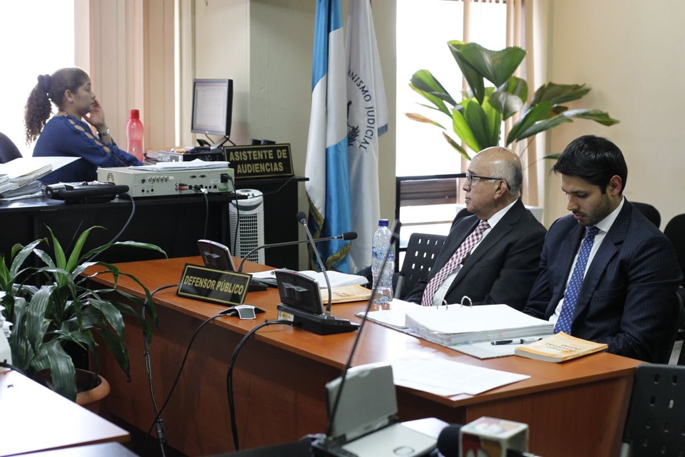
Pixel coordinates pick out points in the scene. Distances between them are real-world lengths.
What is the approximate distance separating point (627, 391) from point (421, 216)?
3889 millimetres

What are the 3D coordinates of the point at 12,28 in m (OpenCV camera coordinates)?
(-1.76, -1.07, 4.61)

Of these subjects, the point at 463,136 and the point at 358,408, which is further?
the point at 463,136

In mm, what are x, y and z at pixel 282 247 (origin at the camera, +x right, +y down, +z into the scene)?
(-312, 100, 4523)

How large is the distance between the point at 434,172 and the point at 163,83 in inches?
77.9

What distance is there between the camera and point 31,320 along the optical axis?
2.48 m

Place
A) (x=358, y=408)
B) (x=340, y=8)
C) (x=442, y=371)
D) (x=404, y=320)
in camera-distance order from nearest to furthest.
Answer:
(x=358, y=408), (x=442, y=371), (x=404, y=320), (x=340, y=8)

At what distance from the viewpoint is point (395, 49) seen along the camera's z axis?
17.1ft

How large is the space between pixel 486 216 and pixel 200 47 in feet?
8.41

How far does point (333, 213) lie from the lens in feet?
15.1

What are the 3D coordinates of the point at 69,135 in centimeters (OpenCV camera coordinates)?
(-129, -44, 409)

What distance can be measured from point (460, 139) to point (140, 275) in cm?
274

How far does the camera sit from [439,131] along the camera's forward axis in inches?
237

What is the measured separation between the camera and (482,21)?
5961mm

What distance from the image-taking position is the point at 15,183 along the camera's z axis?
350 centimetres

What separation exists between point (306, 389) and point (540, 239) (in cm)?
106

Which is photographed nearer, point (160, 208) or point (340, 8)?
point (160, 208)

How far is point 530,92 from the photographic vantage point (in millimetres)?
6133

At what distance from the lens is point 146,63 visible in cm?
506

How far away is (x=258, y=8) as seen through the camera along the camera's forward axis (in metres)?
4.66

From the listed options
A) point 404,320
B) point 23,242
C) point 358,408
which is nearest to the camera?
point 358,408

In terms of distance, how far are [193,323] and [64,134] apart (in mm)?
1610

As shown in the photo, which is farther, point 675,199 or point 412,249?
point 675,199
